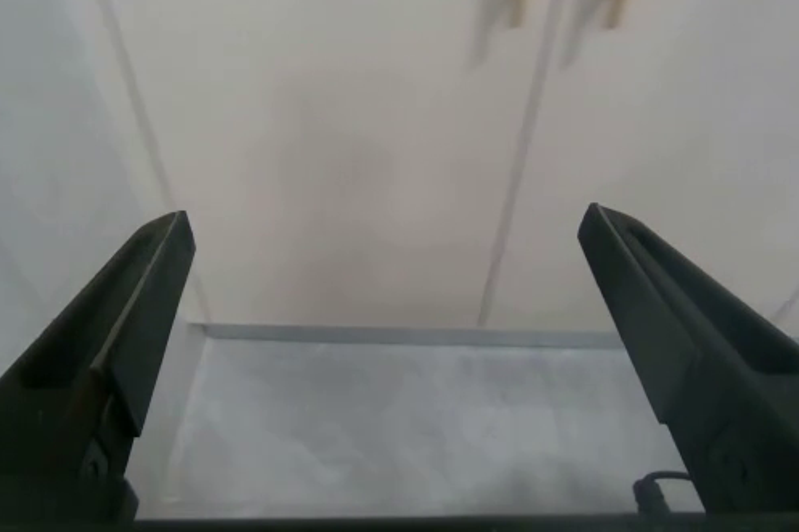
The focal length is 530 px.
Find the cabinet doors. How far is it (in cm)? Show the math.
Pixel: (368, 130)
Edges: (159, 139), (515, 139)
Apparent size = 515 - 159 = 356 px
Actual size ≈ 36.5 cm
Depth = focal length * actual size / apparent size = 530 * 36.5 / 356 = 54.3 cm
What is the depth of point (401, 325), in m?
0.74
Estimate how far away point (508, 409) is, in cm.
77.8
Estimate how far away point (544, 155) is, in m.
0.55
